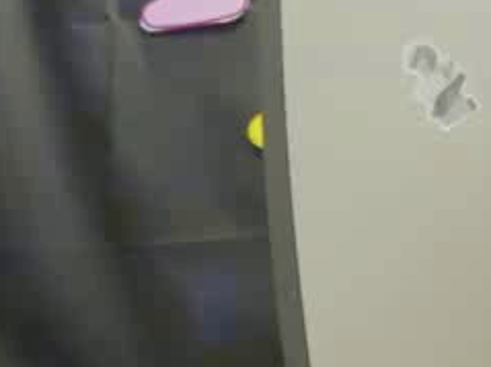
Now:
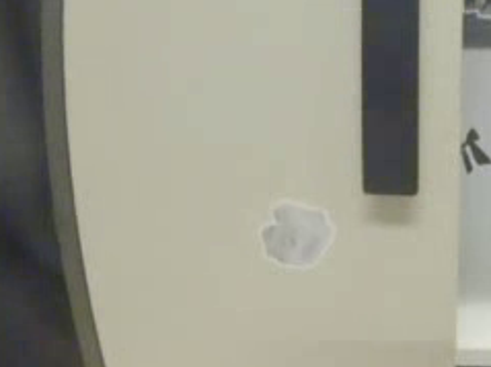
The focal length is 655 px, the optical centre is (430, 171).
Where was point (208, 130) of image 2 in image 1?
[464, 300]
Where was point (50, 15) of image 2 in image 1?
[272, 192]
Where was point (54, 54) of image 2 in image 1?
[280, 232]
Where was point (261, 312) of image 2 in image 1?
out of view
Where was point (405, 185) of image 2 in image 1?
out of view
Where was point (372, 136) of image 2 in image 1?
out of view
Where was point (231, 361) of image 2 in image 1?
out of view
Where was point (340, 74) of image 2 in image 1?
out of view
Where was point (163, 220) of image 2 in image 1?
out of view
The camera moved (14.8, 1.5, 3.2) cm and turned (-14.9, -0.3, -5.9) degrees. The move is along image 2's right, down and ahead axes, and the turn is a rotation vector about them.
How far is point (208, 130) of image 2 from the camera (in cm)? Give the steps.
Match in image 1: (464, 300)
Lens distortion: too large to triangulate
Depth by eye ≈ 36.7 cm
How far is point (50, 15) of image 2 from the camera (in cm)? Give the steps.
Match in image 1: (272, 192)
Lens distortion: too large to triangulate
Depth by eye ≈ 35.3 cm
